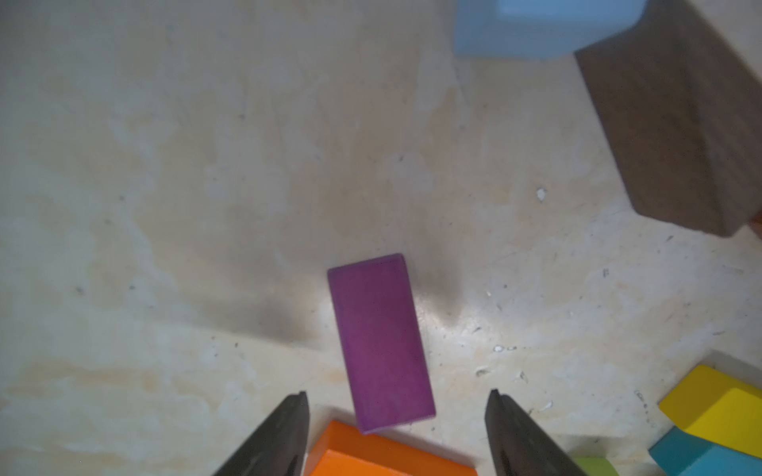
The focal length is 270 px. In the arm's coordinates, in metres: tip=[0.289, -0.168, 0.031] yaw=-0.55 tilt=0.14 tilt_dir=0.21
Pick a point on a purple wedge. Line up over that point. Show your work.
Purple wedge: pixel (381, 342)
Spot straight below the gripper: (390, 403)
Gap right in the image: about -0.003 m
Gap up in the image: about 0.020 m
Image right, in the arm's axes = (cos(yaw), sin(yaw)) = (cos(-0.55), sin(-0.55)) = (0.853, -0.523)
Image up, in the arm's axes = (-sin(yaw), cos(yaw)) = (0.523, 0.853)
Move = gap right * image right + gap up * image up = -0.003 * (0.853, -0.523) + 0.020 * (0.523, 0.853) = (0.008, 0.019) m
New position = tip + move = (0.289, -0.168) + (0.008, 0.019) = (0.297, -0.149) m
Distance to move = sqrt(0.008^2 + 0.019^2) = 0.021 m
Lined up already (within 0.02 m)? 0.021 >= 0.02, so no
